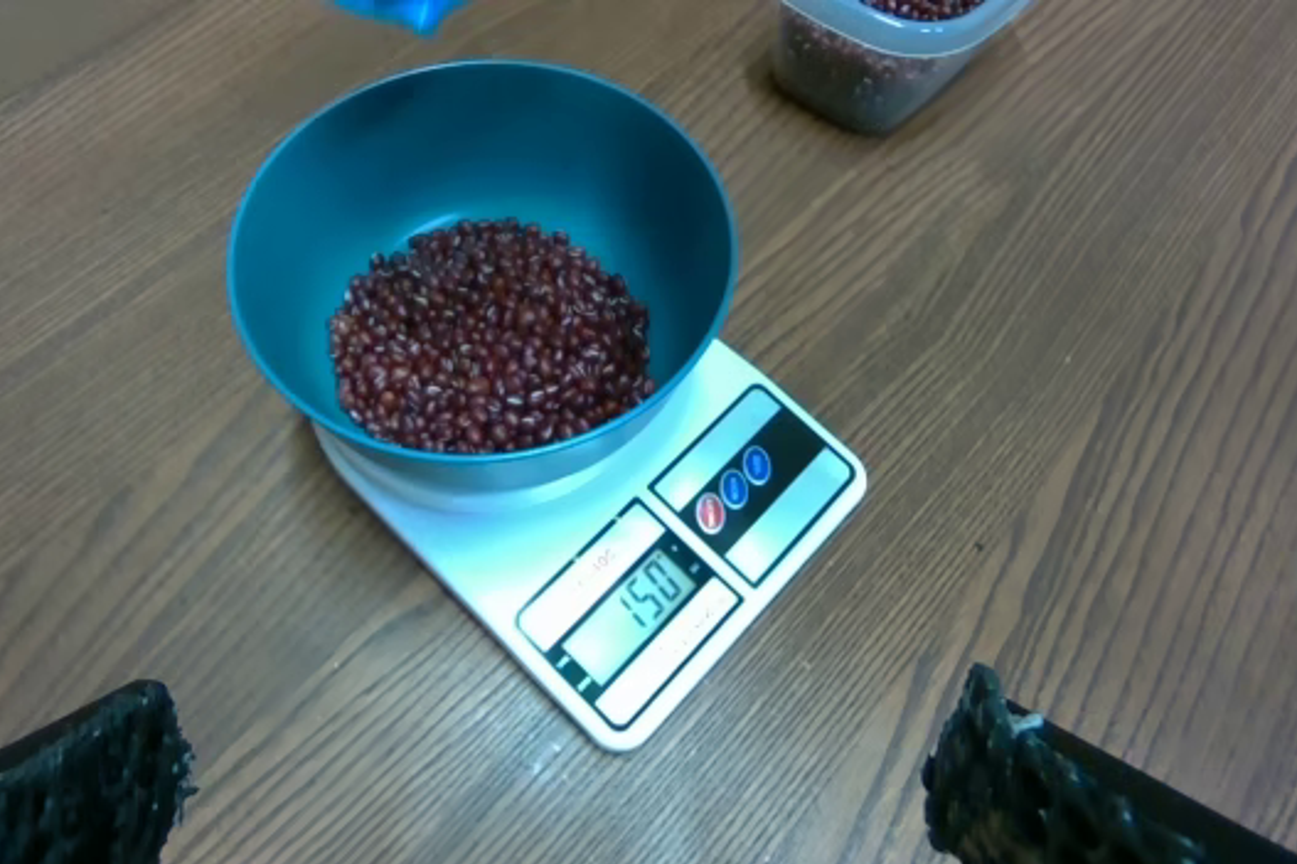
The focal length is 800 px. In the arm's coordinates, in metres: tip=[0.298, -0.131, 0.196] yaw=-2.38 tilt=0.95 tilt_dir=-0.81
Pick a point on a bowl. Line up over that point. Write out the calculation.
Bowl: at (468, 139)
Going straight down, the gripper lands at: (573, 823)
Error right in the picture ~ -0.043 m
Error up in the picture ~ 0.244 m
Picture right, in the arm's axes = (cos(yaw), sin(yaw)) = (cos(-2.38), sin(-2.38)) = (-0.724, -0.690)
Picture up, in the arm's axes = (-sin(yaw), cos(yaw)) = (0.690, -0.724)
Move = error right * picture right + error up * picture up = -0.043 * (-0.724, -0.690) + 0.244 * (0.690, -0.724) = (0.199, -0.147) m
New position = tip + move = (0.298, -0.131) + (0.199, -0.147) = (0.497, -0.278) m
Distance to move = sqrt(0.199**2 + (-0.147)**2) = 0.247 m
Already lined up (within 0.02 m)? 0.247 >= 0.02, so no
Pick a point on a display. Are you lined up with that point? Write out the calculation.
Display: at (655, 589)
Going straight down, the gripper lands at: (573, 823)
Error right in the picture ~ 0.031 m
Error up in the picture ~ 0.079 m
Picture right, in the arm's axes = (cos(yaw), sin(yaw)) = (cos(-2.38), sin(-2.38)) = (-0.724, -0.690)
Picture up, in the arm's axes = (-sin(yaw), cos(yaw)) = (0.690, -0.724)
Move = error right * picture right + error up * picture up = 0.031 * (-0.724, -0.690) + 0.079 * (0.690, -0.724) = (0.032, -0.079) m
New position = tip + move = (0.298, -0.131) + (0.032, -0.079) = (0.330, -0.210) m
Distance to move = sqrt(0.032**2 + (-0.079)**2) = 0.085 m
Lined up (within 0.02 m)? 0.085 >= 0.02, so no
